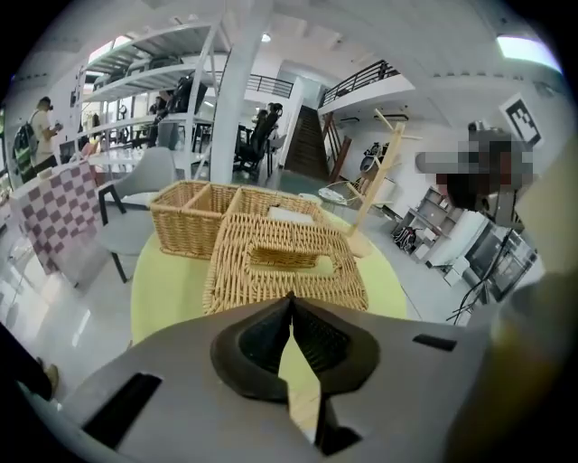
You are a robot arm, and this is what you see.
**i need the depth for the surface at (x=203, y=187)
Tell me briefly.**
From the lens, the surface at (x=203, y=187) is about 23.7 centimeters away.

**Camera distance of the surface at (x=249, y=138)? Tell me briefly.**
The camera is separated from the surface at (x=249, y=138) by 192.1 centimeters.

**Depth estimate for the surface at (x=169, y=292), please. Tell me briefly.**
The depth of the surface at (x=169, y=292) is 14.9 centimeters.

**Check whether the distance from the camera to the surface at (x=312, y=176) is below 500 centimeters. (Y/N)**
Y

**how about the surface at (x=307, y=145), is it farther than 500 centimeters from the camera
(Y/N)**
N

